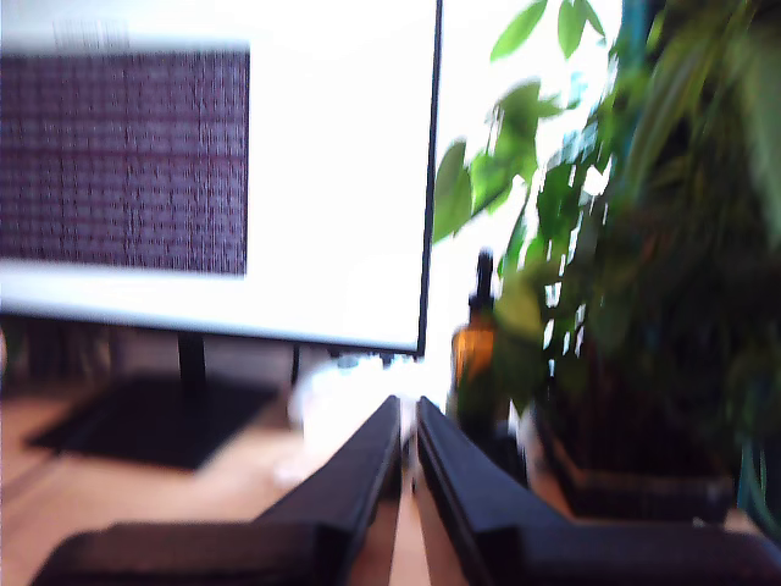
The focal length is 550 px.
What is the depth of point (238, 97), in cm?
45.8
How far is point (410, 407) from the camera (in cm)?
50.7
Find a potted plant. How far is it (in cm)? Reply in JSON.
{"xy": [638, 310], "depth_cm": 39.6}
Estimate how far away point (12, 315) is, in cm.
53.8
